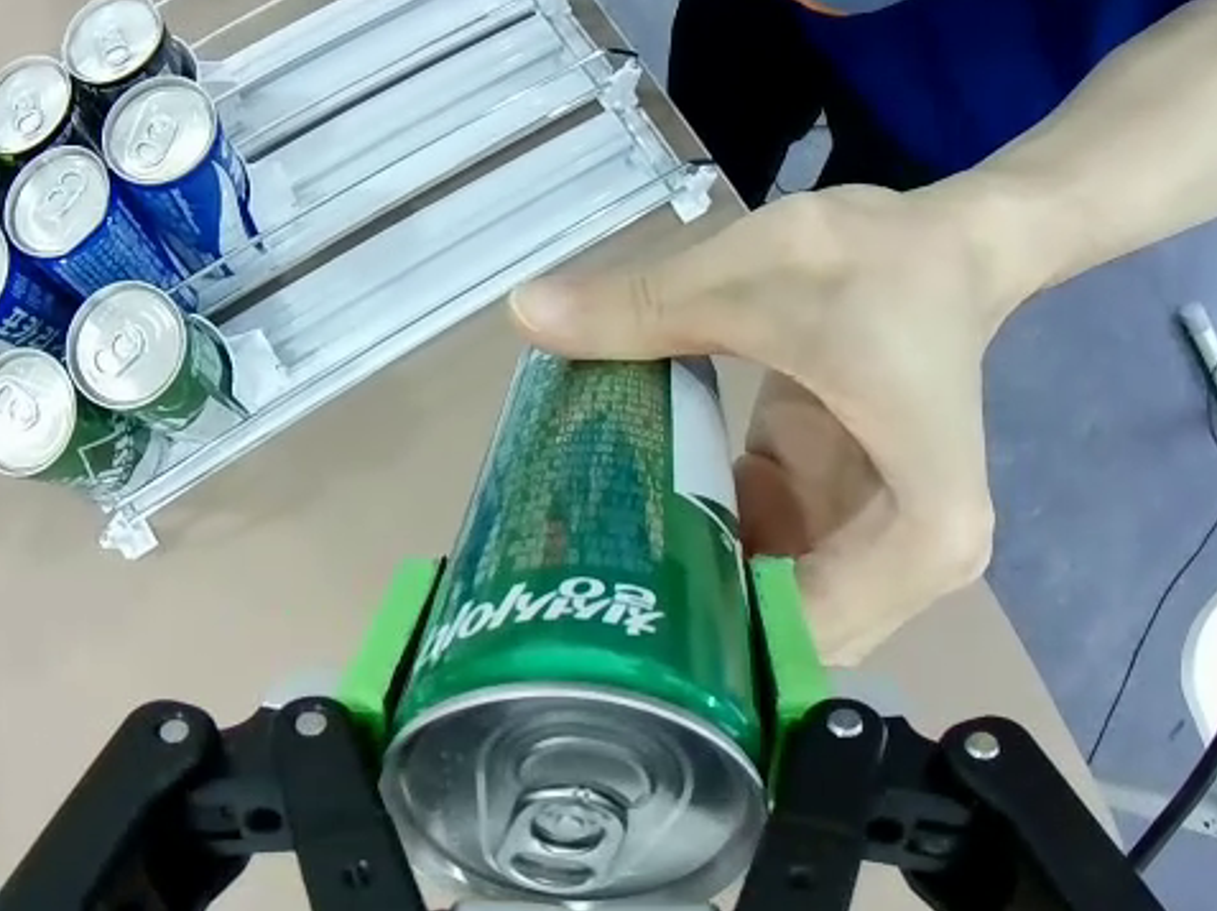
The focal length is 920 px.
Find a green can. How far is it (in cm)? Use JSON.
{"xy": [580, 731], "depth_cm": 9.7}
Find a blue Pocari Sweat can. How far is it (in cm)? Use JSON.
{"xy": [164, 149], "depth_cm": 35.3}
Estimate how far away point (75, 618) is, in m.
0.43
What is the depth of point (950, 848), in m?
0.09
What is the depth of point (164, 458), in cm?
44.3
